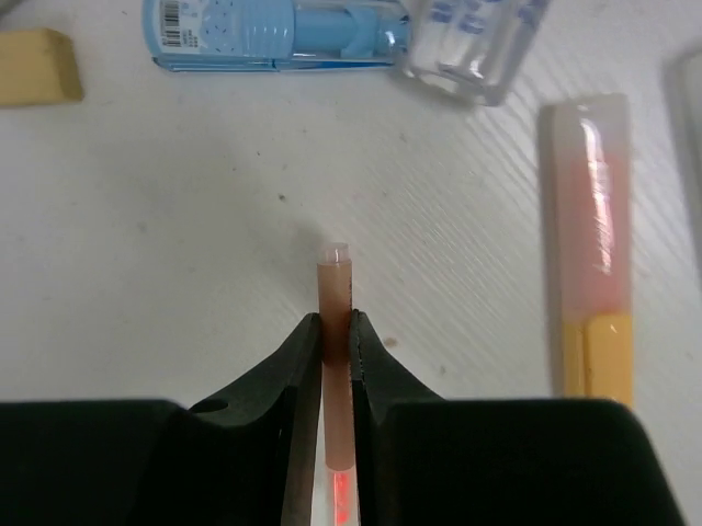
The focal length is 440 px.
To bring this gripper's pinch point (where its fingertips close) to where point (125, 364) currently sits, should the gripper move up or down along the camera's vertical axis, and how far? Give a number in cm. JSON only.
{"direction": "down", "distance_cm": 2.2}

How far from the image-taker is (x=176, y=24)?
0.437 ft

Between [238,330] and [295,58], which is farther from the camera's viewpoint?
[238,330]

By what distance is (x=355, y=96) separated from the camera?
0.15 m

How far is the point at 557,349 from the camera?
170 millimetres

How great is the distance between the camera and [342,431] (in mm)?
147

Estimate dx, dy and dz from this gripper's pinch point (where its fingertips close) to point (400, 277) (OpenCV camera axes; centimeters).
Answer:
(2.3, -1.5, 1.6)

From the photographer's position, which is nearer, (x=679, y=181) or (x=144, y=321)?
(x=679, y=181)

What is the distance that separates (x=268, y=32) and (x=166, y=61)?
3.5cm

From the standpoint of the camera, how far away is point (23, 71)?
5.59 inches

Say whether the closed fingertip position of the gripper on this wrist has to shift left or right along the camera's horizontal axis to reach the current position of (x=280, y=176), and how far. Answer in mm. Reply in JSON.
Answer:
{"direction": "left", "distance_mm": 21}

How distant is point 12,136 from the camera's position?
158 millimetres

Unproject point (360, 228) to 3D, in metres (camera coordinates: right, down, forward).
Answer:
(0.003, -0.014, 0.161)

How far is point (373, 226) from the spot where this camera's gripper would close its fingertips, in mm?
38

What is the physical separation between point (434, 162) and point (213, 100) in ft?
0.27

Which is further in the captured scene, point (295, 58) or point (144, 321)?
point (144, 321)

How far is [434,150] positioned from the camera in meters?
0.15

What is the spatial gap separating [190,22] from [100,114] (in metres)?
0.05

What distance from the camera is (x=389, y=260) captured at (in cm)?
16.4

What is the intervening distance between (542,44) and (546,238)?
6.6cm

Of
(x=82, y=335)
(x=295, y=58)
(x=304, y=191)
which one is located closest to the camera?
(x=295, y=58)

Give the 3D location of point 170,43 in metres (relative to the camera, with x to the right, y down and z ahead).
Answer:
(-0.057, -0.070, 0.135)

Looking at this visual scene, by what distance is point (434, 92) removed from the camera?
146 mm

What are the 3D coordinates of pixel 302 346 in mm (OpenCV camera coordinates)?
(-13, 20, 109)

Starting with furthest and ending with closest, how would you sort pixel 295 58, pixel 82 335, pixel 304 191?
pixel 82 335, pixel 304 191, pixel 295 58

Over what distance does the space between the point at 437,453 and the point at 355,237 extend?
13.3 cm

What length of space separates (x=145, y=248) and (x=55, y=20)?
82mm
